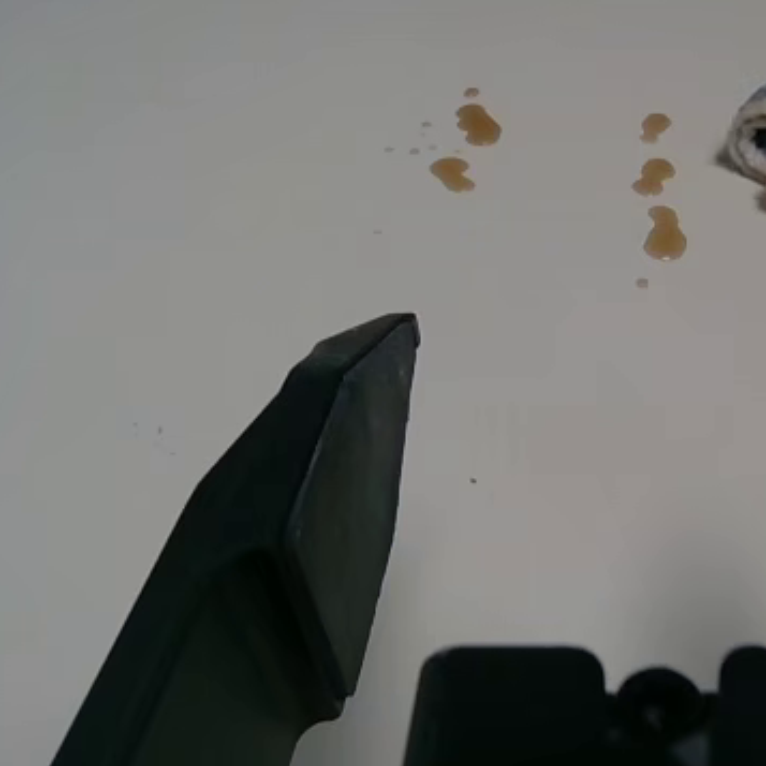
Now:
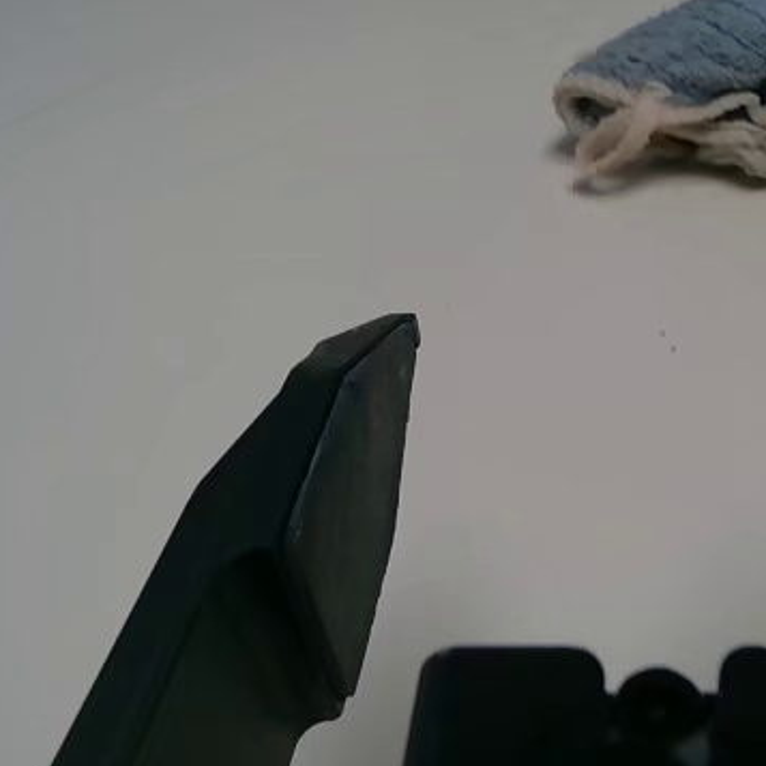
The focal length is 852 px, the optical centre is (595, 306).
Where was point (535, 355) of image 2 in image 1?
hidden
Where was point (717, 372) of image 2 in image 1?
[554, 383]
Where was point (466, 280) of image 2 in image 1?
[272, 293]
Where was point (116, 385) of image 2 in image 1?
out of view
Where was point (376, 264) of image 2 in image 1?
[163, 278]
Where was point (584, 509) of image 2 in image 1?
[419, 540]
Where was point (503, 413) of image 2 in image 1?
hidden
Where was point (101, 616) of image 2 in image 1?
out of view
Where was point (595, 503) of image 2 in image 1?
[431, 532]
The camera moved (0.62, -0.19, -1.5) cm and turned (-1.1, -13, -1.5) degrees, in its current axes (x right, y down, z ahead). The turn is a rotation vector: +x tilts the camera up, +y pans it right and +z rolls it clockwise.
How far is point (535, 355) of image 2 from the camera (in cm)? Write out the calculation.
Match in image 1: hidden, so can't triangulate
Depth ≈ 26.0 cm
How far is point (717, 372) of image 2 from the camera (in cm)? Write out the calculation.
Match in image 1: (554, 383)
Lens distortion: small
Corrected for the turn = (554, 383) rotated by (1.1, 13, 1.5) degrees = (747, 369)
Disparity in x = 747 − 717 = 30 px
Pixels from centre = 747 − 595 = 152 px
Depth = (focal length × move right − pixels from centre × move ahead) / disparity = (852 × 0.62 − 152 × (-1.5)) / 30 = (528.24 − (-228)) / 30 = 756.24 / 30 = 25.2 cm
